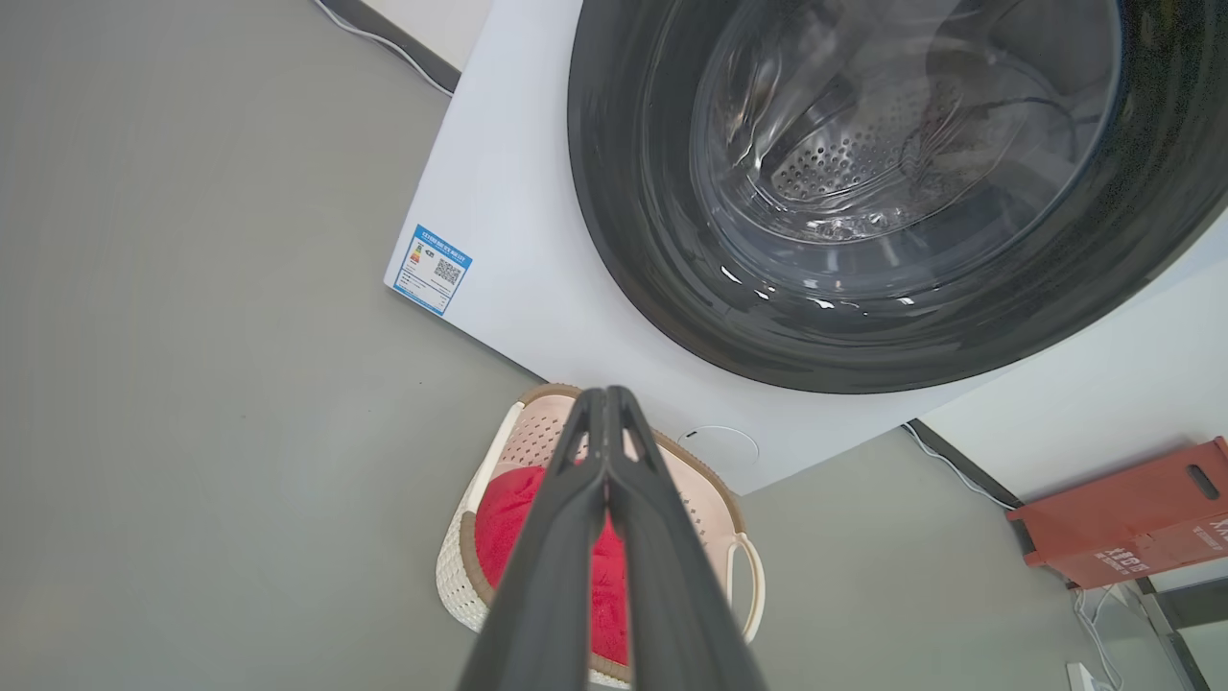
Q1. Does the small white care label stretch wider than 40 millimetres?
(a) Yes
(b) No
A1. a

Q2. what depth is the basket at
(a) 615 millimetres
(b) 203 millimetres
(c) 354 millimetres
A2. c

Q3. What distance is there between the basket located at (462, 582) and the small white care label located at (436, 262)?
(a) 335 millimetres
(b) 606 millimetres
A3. a

